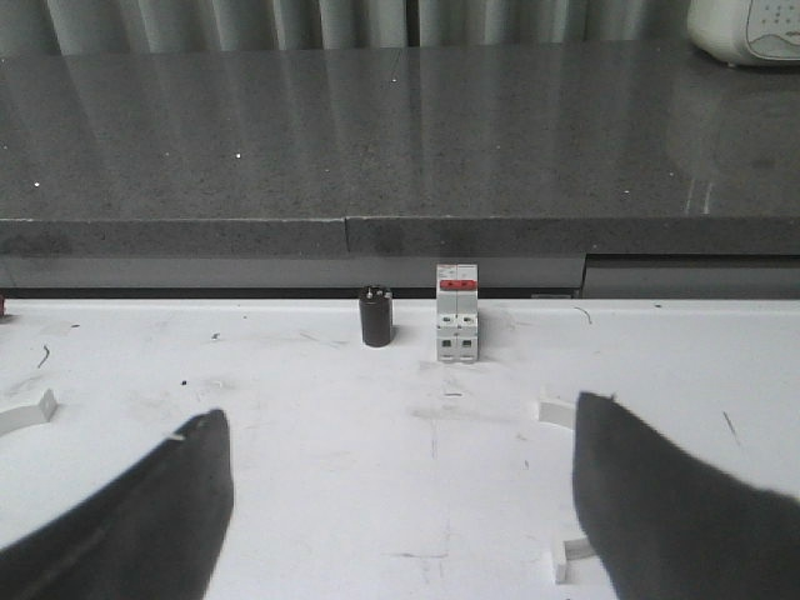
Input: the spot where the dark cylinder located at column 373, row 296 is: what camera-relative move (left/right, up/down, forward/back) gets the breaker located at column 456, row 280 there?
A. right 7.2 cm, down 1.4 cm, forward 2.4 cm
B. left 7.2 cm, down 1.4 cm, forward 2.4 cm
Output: B
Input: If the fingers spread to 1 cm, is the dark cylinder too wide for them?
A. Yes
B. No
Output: A
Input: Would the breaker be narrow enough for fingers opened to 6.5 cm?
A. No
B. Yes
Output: B
